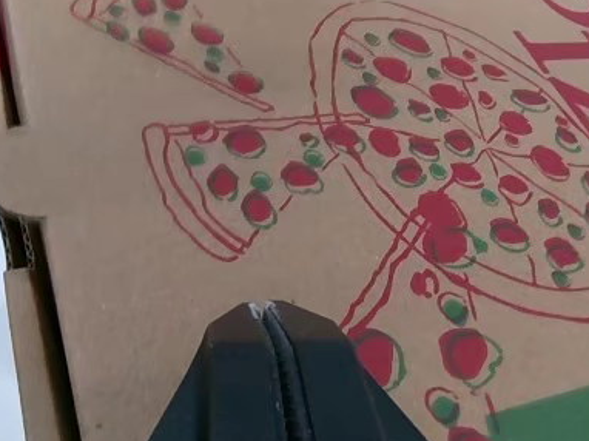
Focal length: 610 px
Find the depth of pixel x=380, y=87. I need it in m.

It's about 0.161 metres away.

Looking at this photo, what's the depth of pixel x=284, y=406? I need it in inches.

Roughly 2.7 inches from the viewpoint.

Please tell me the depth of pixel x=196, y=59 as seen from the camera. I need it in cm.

Around 14.4 centimetres.

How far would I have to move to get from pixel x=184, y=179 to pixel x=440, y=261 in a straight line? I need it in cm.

roughly 5.5 centimetres

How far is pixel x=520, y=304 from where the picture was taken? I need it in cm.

The depth is 12.9 centimetres.

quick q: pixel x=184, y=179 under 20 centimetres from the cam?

Yep.

